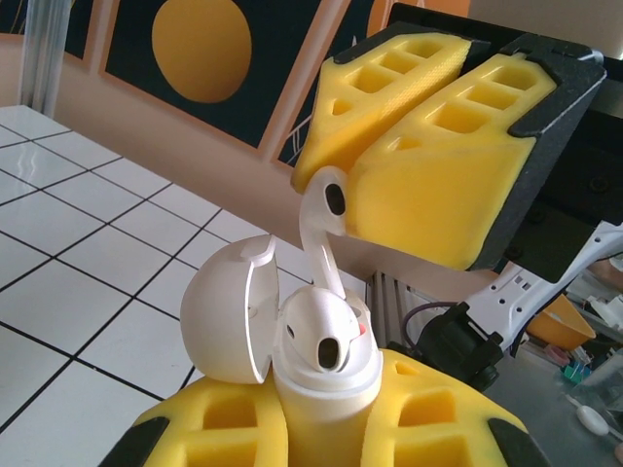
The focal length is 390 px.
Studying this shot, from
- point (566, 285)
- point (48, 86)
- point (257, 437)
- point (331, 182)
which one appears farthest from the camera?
point (48, 86)

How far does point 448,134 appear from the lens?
79mm

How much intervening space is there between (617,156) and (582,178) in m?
0.010

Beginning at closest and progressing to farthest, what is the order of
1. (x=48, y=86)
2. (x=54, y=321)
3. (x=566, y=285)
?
(x=54, y=321), (x=566, y=285), (x=48, y=86)

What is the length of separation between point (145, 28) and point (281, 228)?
42.5 centimetres

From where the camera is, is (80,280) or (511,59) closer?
(511,59)

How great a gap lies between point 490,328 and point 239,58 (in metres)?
0.567

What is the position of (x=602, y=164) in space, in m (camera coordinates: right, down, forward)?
(0.087, -0.021, 0.113)

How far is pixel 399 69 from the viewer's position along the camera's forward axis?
103mm

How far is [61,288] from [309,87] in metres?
0.482

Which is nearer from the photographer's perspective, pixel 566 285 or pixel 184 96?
pixel 566 285

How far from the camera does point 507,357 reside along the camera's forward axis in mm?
733

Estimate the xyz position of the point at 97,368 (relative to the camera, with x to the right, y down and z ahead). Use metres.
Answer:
(-0.196, 0.122, 0.352)

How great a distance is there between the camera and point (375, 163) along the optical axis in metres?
0.075

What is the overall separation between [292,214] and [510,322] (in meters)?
0.448

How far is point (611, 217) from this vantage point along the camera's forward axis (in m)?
0.114

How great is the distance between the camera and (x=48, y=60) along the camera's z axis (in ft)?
2.228

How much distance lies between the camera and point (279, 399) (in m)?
0.068

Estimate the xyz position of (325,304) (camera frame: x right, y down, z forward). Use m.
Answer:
(0.003, 0.012, 0.069)

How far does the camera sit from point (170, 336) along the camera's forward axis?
41.8 centimetres

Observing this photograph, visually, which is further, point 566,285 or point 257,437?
point 566,285

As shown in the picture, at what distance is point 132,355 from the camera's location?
37.9cm

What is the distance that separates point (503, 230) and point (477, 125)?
0.029 metres
